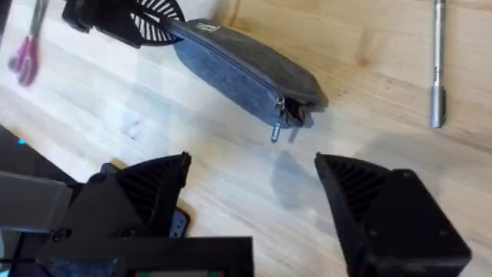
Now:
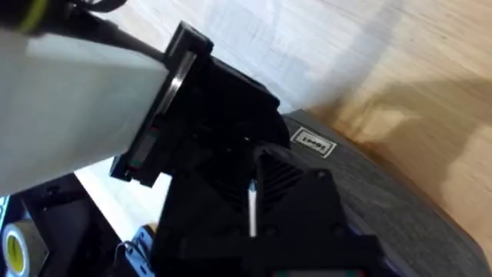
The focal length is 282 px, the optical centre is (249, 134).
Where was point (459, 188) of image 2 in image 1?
[294, 25]
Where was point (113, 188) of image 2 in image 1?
[78, 148]
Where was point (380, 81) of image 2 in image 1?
out of view
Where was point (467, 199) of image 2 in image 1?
[300, 29]
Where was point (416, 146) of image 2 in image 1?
[266, 12]
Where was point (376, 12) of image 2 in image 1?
out of view
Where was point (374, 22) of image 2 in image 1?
out of view
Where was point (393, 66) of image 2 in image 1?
out of view
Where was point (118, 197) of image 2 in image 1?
[83, 153]
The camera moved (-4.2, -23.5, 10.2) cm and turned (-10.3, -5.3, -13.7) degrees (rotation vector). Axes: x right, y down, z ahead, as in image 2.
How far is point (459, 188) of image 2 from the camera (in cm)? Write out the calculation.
In image 1: (294, 25)
Lens distortion: small
With the camera's turn undone = (294, 25) rotated by (10.3, 5.3, 13.7) degrees = (361, -22)
Parallax in y = -22 − 188 = -210 px
Pixels from centre = -22 − 134 = -156 px
Depth = (focal length × move down − pixels from centre × move ahead) ÷ parallax = (282 × (-23.5) − (-156) × 10.2) ÷ (-210) = (-6627 − (-1591.2)) ÷ (-210) = -5035.8 ÷ (-210) = 24.0 cm
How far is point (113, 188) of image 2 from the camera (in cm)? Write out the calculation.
In image 1: (78, 148)
Lens distortion: small
With the camera's turn undone = (78, 148) rotated by (10.3, 5.3, 13.7) degrees = (116, 61)
Parallax in y = 61 − 188 = -127 px
Pixels from centre = 61 − 134 = -73 px
Depth = (focal length × move down − pixels from centre × move ahead) ÷ parallax = (282 × (-23.5) − (-73) × 10.2) ÷ (-127) = (-6627 − (-744.6)) ÷ (-127) = -5882.4 ÷ (-127) = 46.3 cm
